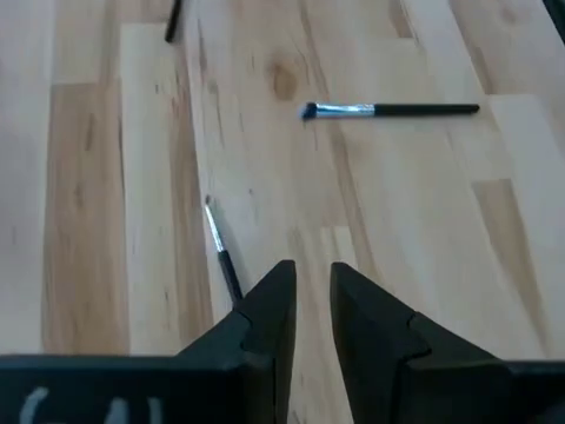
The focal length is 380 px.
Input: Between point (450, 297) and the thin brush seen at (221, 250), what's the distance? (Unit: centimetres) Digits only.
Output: 14
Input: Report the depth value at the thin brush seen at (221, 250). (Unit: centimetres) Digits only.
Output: 22
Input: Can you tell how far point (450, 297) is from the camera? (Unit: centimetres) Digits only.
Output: 23
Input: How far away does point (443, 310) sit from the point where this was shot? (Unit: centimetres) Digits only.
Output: 23
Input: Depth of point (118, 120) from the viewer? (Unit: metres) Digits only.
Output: 0.24
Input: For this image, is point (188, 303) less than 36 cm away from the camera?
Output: yep
